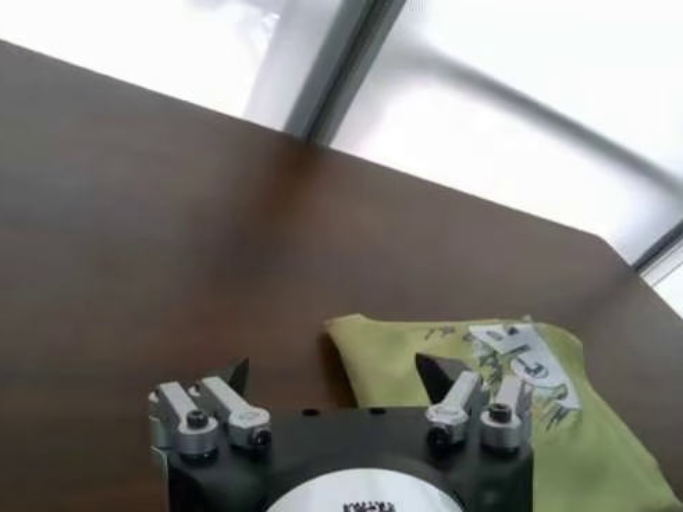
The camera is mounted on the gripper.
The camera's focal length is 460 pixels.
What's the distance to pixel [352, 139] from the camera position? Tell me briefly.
Pixel [352, 139] lies at roughly 0.884 m from the camera.

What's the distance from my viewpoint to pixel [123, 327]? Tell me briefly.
From where the picture was taken, pixel [123, 327] is about 0.287 m away.

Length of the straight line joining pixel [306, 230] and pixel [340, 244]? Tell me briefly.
Measured point to point, pixel [306, 230] and pixel [340, 244] are 0.039 m apart.

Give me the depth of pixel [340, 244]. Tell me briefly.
Pixel [340, 244] sits 0.483 m from the camera.

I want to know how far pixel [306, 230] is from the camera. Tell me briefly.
Seen from the camera, pixel [306, 230] lies at a depth of 0.470 m.

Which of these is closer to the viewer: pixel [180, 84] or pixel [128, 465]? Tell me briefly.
In the comparison between pixel [180, 84] and pixel [128, 465], the closer to the camera is pixel [128, 465].

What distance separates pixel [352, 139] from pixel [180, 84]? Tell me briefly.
distance from pixel [352, 139] to pixel [180, 84] is roughly 0.335 m

